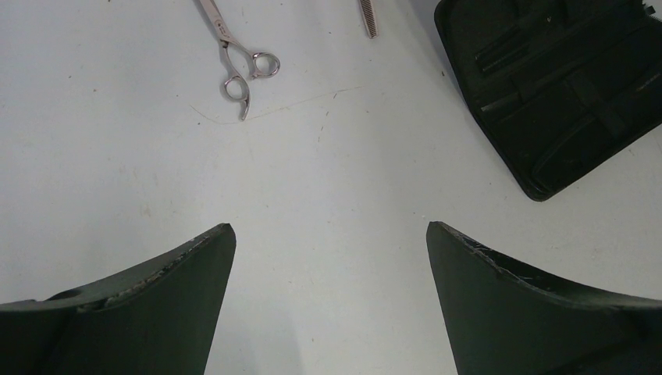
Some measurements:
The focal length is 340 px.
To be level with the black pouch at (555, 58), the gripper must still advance 23.0 centimetres.
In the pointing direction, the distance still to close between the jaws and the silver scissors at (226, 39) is 24.0 centimetres.
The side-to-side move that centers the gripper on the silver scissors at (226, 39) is 10.2 centimetres to the left.
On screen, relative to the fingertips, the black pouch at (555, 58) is higher.
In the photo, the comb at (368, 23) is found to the right of the gripper.
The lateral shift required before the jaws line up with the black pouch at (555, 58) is 22.4 centimetres to the right.
